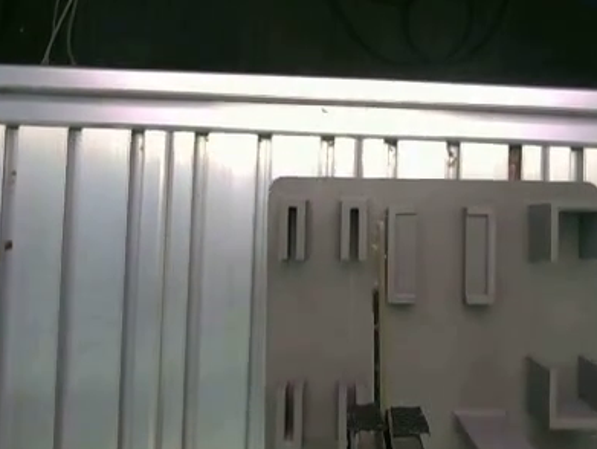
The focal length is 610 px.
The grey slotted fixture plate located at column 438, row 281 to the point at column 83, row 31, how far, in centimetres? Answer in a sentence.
Measured point to point, the grey slotted fixture plate located at column 438, row 281 and the point at column 83, row 31 are 109.5 cm apart.
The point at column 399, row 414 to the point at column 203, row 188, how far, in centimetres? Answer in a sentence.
Measured point to point, the point at column 399, row 414 and the point at column 203, row 188 are 25.7 cm apart.
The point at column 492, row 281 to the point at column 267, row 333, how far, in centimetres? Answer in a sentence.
Measured point to point, the point at column 492, row 281 and the point at column 267, row 333 are 14.0 cm apart.
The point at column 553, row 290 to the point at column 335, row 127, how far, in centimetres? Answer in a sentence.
Measured point to point, the point at column 553, row 290 and the point at column 335, row 127 are 17.0 cm apart.
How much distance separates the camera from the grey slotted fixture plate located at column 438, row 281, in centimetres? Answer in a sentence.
The estimated depth of the grey slotted fixture plate located at column 438, row 281 from the camera is 36.9 cm.
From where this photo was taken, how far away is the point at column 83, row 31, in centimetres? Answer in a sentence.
Relative to the camera, the point at column 83, row 31 sits at a depth of 123.4 cm.
